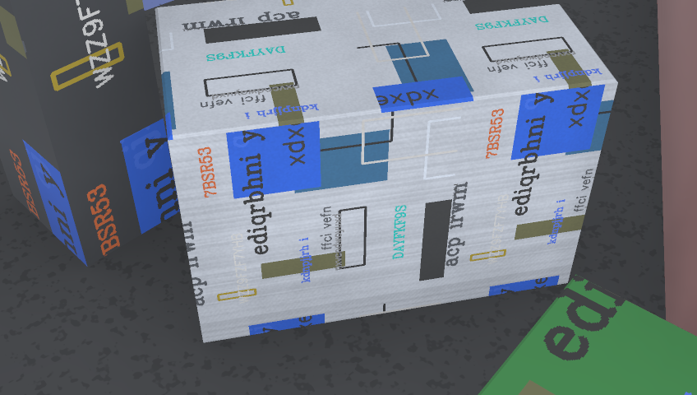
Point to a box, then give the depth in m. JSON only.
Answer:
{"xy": [376, 153], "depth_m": 0.232}

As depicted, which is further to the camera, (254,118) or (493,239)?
(493,239)

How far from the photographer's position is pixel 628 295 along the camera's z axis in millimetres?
284

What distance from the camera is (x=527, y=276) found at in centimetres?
28.0

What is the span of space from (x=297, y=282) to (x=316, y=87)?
6.1cm

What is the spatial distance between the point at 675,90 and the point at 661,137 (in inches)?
0.86

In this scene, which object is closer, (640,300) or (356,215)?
(356,215)

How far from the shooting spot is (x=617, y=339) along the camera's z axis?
0.202m

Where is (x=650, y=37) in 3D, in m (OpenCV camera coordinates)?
(0.135, -0.072, 0.396)

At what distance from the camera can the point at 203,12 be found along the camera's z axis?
258mm

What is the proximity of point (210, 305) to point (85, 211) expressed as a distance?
0.180ft

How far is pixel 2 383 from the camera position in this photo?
259 millimetres

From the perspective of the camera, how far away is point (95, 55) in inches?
9.94

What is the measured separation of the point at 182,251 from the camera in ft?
0.979

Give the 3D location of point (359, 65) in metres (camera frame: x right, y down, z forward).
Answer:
(0.003, -0.035, 0.238)

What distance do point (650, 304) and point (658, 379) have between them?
3.63 inches

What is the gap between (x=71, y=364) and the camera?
0.264m

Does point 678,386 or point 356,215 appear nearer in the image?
point 678,386
